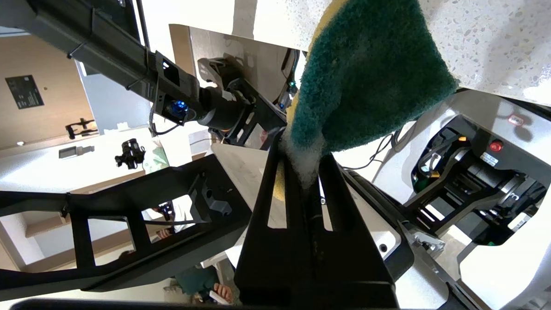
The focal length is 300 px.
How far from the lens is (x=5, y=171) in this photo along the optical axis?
8.917 feet

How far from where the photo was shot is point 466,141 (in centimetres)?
89.2

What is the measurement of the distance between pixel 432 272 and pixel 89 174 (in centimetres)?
346.3

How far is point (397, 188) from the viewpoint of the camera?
1.126 metres

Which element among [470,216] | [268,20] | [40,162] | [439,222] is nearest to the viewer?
[268,20]

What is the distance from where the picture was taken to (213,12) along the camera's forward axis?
653mm

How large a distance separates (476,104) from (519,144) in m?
0.145

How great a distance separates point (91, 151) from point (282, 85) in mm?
2326

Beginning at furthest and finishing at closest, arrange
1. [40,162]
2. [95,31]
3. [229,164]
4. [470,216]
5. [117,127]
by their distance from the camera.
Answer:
[40,162] → [117,127] → [470,216] → [95,31] → [229,164]

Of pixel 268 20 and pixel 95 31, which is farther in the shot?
pixel 268 20

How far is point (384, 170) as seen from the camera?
3.776 feet

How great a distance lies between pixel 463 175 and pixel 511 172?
0.117 m

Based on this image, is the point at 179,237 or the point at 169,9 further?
the point at 169,9

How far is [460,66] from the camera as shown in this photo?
0.834 ft

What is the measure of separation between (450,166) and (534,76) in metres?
0.806

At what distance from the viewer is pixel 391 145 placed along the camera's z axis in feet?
3.583

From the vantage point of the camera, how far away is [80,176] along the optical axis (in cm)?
303.4

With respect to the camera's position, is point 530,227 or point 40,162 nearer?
point 530,227

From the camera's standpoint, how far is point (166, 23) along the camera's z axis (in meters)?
1.072

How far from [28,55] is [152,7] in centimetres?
229.5

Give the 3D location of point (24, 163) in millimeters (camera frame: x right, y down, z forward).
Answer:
(-2426, 79, 2799)

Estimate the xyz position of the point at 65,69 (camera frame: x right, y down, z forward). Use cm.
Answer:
(-202.3, -82.6, 278.9)

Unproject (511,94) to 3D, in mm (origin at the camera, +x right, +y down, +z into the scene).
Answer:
(181, -47, 229)
